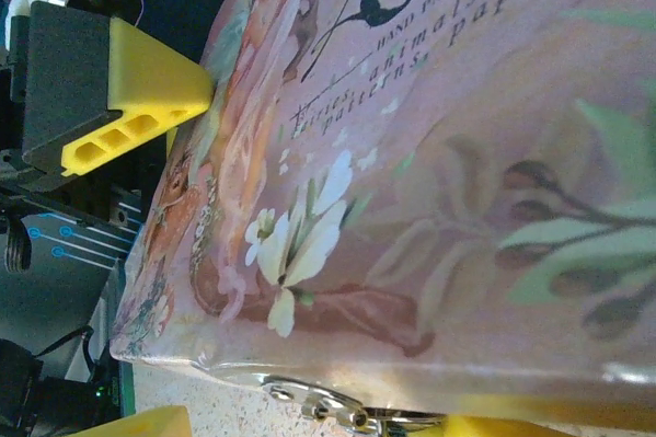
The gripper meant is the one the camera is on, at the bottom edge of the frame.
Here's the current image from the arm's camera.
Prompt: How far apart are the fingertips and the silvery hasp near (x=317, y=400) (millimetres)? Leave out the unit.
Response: 26

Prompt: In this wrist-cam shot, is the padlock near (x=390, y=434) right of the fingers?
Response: Yes

